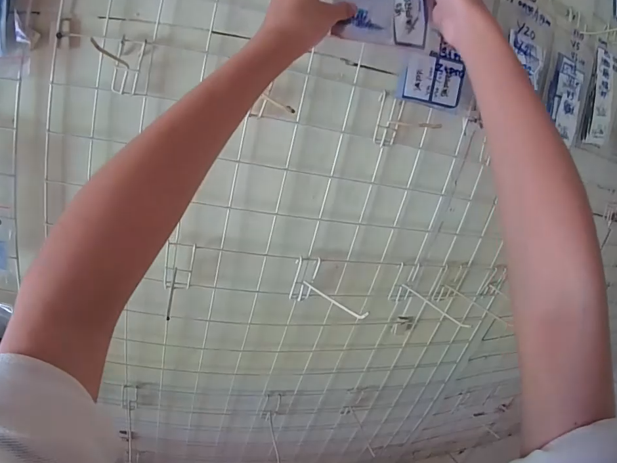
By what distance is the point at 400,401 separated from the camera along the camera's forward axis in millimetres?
798

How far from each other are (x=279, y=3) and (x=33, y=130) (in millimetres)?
323

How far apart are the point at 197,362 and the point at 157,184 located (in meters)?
0.458

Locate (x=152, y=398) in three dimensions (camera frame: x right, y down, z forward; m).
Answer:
(-0.254, 0.293, 0.612)

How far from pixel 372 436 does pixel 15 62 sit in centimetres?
95.5

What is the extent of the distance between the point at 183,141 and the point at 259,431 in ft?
2.202

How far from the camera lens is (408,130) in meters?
0.501

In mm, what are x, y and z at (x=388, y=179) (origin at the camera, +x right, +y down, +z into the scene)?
(107, -68, 530)

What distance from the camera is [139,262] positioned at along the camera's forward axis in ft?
0.688

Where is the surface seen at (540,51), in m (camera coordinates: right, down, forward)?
(0.352, -0.249, 0.480)

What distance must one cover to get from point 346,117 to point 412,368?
52.0 centimetres

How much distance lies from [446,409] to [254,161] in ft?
2.502

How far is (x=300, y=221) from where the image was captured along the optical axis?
53.2 cm

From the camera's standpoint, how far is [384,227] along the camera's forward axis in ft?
1.862

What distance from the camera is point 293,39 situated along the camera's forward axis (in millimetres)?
269

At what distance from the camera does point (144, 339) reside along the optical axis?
0.542 metres

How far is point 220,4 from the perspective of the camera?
14.88 inches

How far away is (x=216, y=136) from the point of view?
0.245 meters
